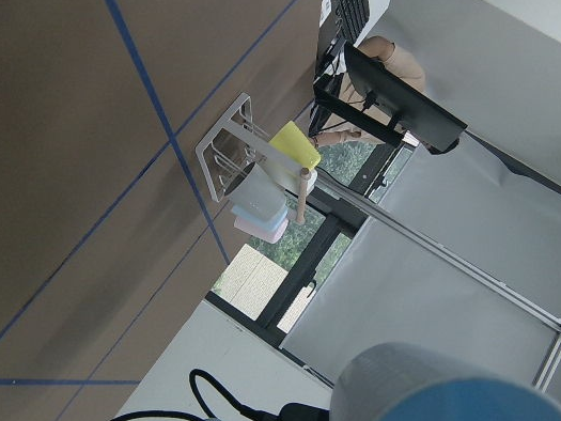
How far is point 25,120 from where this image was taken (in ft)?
1.473

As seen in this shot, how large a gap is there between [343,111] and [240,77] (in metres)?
0.588

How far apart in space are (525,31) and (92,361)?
7.353 ft

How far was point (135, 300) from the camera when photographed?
95.4cm

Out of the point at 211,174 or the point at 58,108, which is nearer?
the point at 58,108

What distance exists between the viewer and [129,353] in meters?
1.104

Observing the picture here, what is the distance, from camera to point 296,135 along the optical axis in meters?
0.826

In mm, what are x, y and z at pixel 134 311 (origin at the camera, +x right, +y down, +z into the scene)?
(-284, 196, 979)

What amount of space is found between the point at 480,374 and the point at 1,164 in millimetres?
430

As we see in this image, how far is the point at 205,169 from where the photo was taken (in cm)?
85.6

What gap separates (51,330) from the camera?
72.3 cm

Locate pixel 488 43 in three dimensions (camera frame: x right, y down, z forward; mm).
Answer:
(1025, -823, 2405)

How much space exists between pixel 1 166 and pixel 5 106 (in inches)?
2.47

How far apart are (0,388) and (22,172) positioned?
1.218ft

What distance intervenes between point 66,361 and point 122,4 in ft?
2.002

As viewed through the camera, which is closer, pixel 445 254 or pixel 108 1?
pixel 108 1

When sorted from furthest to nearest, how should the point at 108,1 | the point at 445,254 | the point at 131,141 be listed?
the point at 445,254, the point at 131,141, the point at 108,1

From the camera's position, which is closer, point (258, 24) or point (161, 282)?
point (258, 24)

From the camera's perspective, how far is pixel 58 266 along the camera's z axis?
641mm

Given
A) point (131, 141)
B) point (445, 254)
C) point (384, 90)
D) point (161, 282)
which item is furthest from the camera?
point (445, 254)

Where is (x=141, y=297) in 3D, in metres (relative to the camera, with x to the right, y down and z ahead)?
(-0.268, 0.168, 0.971)

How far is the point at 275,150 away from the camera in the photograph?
2.575 feet

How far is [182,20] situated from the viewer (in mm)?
567
